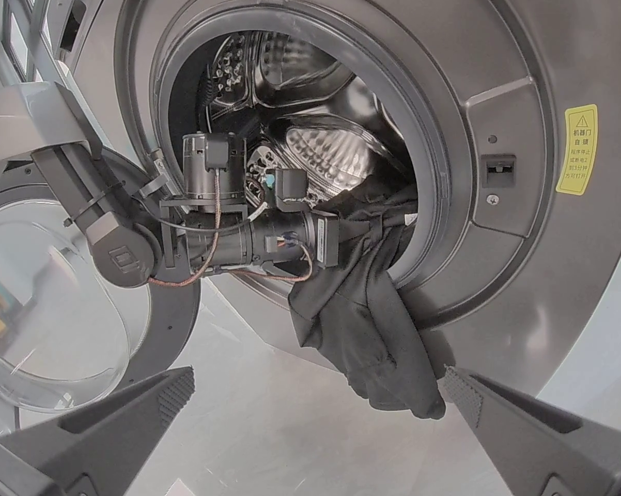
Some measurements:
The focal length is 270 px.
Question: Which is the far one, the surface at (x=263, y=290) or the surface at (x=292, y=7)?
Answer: the surface at (x=263, y=290)

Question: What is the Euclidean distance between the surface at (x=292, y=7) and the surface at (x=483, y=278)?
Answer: 24.9 centimetres

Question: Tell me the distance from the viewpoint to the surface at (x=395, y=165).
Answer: 47.1 centimetres

